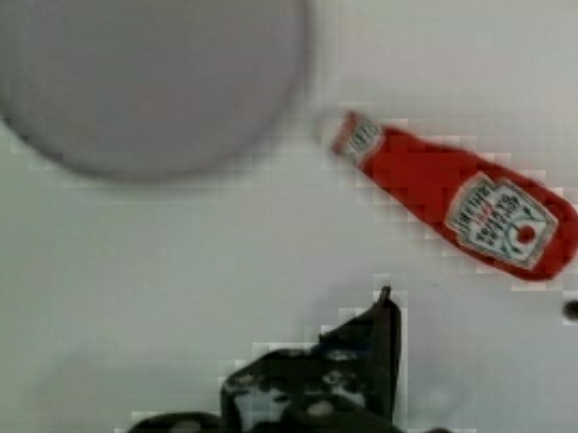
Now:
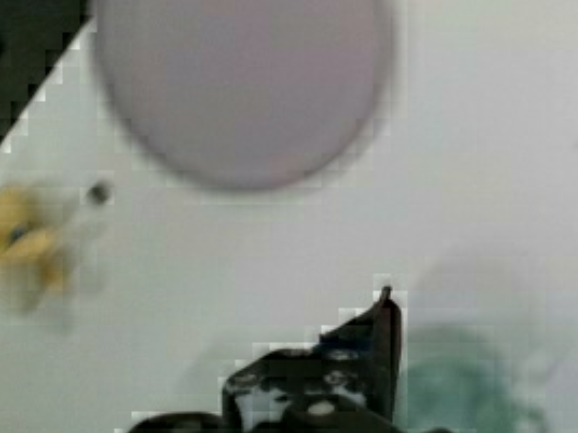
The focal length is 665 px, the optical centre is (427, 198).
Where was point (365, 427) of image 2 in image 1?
on the gripper
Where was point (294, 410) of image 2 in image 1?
on the gripper
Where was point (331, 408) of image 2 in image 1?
on the gripper
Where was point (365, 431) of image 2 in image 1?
on the gripper
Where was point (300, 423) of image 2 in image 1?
on the gripper
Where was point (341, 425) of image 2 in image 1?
on the gripper
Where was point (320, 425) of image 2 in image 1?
on the gripper
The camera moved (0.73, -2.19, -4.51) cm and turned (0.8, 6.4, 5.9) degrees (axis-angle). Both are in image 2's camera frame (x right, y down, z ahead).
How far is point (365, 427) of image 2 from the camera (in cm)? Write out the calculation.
Match in image 1: it moves with the camera, so can't triangulate
Depth ≈ 9.5 cm
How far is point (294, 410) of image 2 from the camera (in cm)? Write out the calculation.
Match in image 1: it moves with the camera, so can't triangulate
Depth ≈ 10.1 cm
